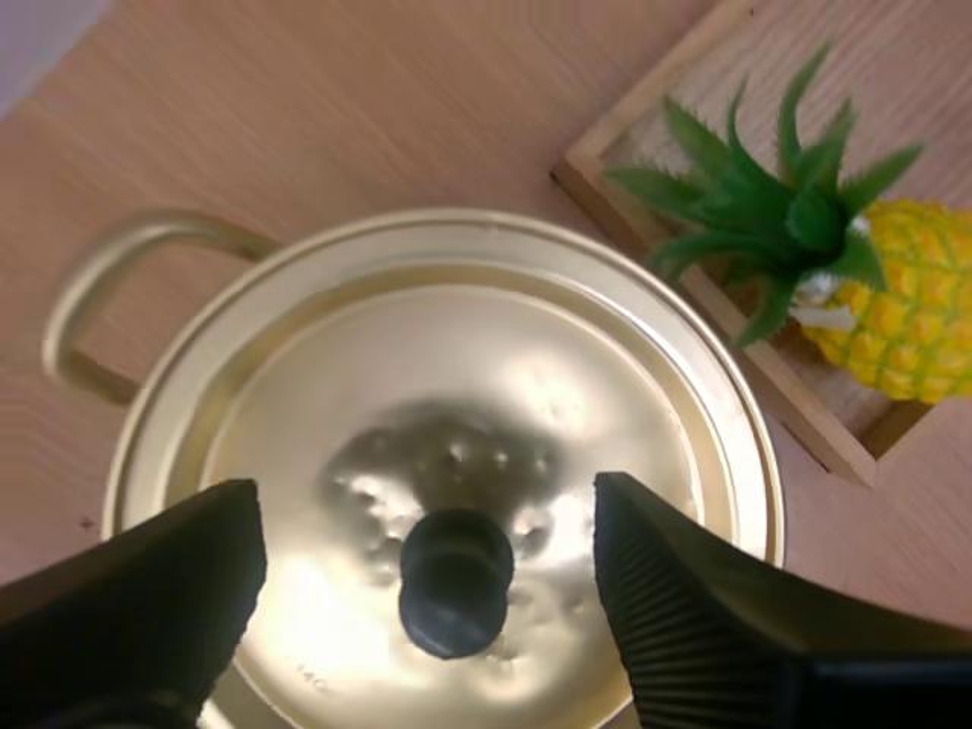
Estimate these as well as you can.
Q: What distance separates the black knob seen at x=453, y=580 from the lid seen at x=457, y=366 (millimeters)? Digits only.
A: 51
